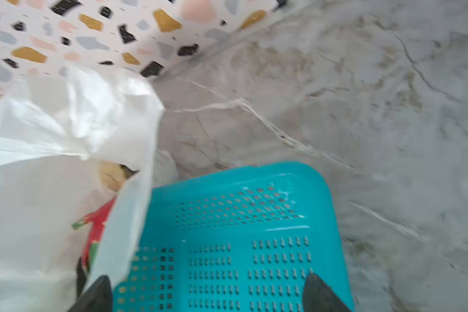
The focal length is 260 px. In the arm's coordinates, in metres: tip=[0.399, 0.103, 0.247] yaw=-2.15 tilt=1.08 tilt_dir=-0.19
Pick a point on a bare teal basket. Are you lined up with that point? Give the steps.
Bare teal basket: at (240, 231)
Going straight down, the gripper lands at: (337, 283)
Gap right in the picture ≈ -0.102 m
Gap up in the picture ≈ 0.057 m
Picture right, in the arm's axes = (cos(yaw), sin(yaw)) = (cos(-2.15), sin(-2.15)) = (-0.547, -0.837)
Picture up, in the arm's axes = (-sin(yaw), cos(yaw)) = (0.837, -0.547)
Move = gap right × picture right + gap up × picture up = -0.102 × (-0.547, -0.837) + 0.057 × (0.837, -0.547) = (0.104, 0.054) m
Goal = tip + move = (0.399, 0.103) + (0.104, 0.054) = (0.503, 0.157) m
Distance to move = √(0.104² + 0.054²) = 0.117 m
Lined up (within 0.02 m)? 0.117 ≥ 0.02, so no
